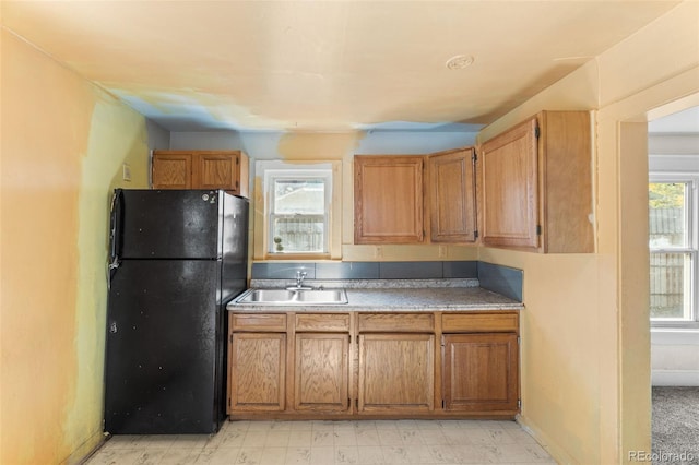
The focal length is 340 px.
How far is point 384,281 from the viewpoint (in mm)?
3127

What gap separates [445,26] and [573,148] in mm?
971

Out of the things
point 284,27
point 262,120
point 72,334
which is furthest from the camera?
point 262,120

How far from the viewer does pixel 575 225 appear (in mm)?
1823

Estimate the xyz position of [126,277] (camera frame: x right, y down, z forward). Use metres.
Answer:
(-1.48, 0.30, 2.24)

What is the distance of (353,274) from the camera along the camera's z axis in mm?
3143

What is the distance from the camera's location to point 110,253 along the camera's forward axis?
7.38ft

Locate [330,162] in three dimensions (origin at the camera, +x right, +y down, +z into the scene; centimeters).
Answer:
(-18, -66, 317)

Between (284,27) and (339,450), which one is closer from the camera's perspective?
(284,27)

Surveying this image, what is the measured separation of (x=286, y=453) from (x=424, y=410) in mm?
984

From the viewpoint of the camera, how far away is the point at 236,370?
8.02 ft

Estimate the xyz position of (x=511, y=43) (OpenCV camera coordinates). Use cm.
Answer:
(79, -92, 165)

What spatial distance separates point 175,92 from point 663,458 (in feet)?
12.7

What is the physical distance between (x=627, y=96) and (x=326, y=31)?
147 cm

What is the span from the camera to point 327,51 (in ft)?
5.67

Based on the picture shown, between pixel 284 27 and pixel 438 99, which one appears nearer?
pixel 284 27

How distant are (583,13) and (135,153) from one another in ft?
9.57

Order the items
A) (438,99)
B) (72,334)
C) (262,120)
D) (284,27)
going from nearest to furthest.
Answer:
(284,27), (72,334), (438,99), (262,120)

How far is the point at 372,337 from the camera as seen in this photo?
2.45m

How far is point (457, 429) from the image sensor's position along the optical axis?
2398 millimetres

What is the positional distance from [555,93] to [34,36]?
110 inches

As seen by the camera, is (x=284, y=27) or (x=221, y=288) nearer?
(x=284, y=27)

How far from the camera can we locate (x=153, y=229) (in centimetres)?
226
